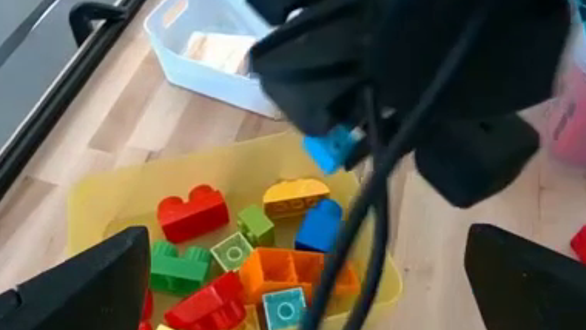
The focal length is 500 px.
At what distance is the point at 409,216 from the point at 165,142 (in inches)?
10.93

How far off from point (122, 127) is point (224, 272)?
23.5 cm

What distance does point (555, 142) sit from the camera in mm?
532

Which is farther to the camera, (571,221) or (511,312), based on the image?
(571,221)

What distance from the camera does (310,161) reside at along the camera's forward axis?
20.01 inches

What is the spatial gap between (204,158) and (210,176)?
2.5 cm

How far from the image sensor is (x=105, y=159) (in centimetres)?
54.6

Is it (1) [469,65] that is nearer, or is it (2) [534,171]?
(1) [469,65]

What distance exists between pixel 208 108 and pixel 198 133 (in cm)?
4.0

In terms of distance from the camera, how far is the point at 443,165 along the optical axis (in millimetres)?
254

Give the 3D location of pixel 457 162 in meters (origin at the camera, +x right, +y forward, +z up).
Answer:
(0.080, 0.250, 0.001)

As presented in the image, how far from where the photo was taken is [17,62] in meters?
1.984

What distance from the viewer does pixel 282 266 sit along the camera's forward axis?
0.418 meters

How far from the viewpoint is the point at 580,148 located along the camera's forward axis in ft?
1.694

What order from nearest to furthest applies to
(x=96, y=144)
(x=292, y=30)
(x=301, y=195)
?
(x=292, y=30) < (x=301, y=195) < (x=96, y=144)

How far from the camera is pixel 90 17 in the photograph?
66.3 cm

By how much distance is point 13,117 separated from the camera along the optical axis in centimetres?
180.0

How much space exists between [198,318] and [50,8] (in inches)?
88.31

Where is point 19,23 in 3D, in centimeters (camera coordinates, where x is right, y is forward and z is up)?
(-121.8, 213.3, 62.7)

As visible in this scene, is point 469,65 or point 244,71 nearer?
point 469,65

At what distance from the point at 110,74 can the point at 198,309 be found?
1.205 feet

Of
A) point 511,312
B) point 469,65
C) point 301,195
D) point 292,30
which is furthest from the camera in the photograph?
point 301,195

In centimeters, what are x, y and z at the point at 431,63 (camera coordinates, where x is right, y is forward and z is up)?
(4.6, 17.0, 3.4)
